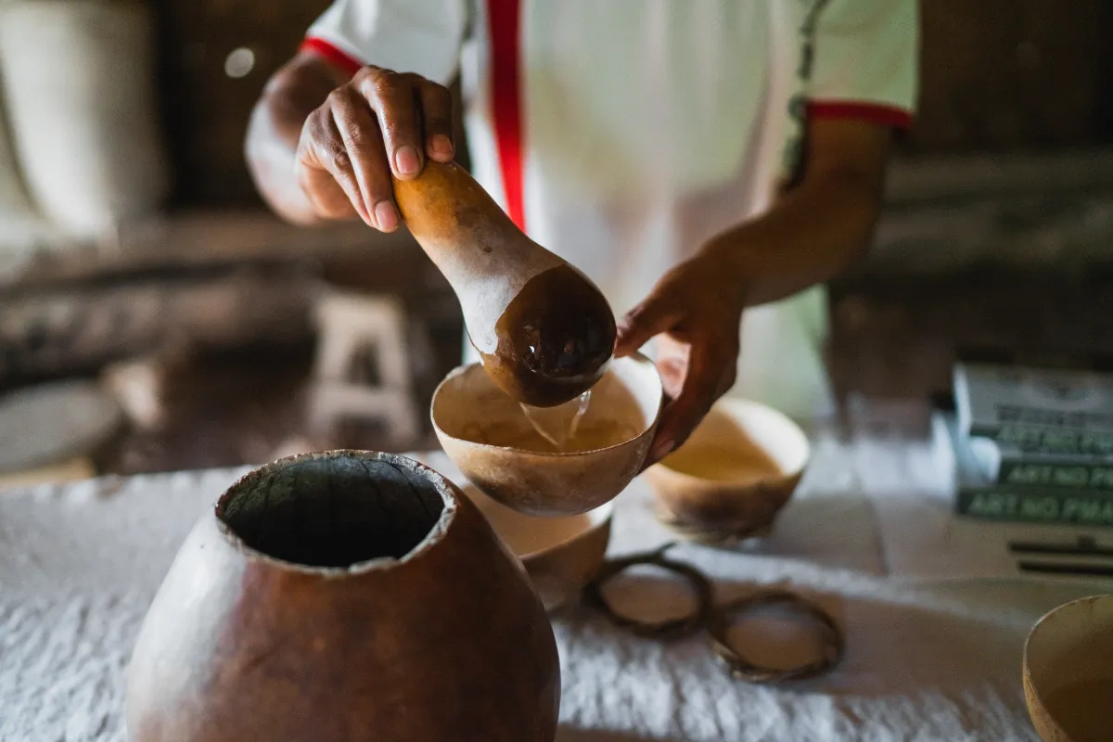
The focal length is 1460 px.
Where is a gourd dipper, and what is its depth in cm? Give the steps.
Position in the image: (510, 290)
Edges: (421, 172), (588, 389)
Size in the image = √((588 - 421)² + (389 - 172)²) = 274 px
True size ≈ 16.4 cm
Depth = focal length × true size / size in the image = 1460 × 16.4 / 274 = 87.4 cm
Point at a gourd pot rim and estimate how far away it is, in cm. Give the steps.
Position in the image: (355, 567)
Edges: (217, 519), (457, 506)
Size in the image = √((457 - 217)² + (519 - 506)²) = 240 px
True size ≈ 13.2 cm
Depth = focal length × true size / size in the image = 1460 × 13.2 / 240 = 80.3 cm
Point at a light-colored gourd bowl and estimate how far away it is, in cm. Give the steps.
Position in the image: (539, 467)
Edges: (441, 445), (652, 436)
Size in the image = √((652 - 441)² + (445 - 436)²) = 211 px
True size ≈ 13.1 cm
Depth = focal length × true size / size in the image = 1460 × 13.1 / 211 = 90.6 cm
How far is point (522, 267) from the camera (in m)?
0.867
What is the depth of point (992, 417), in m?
1.142
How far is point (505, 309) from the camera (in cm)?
86.6
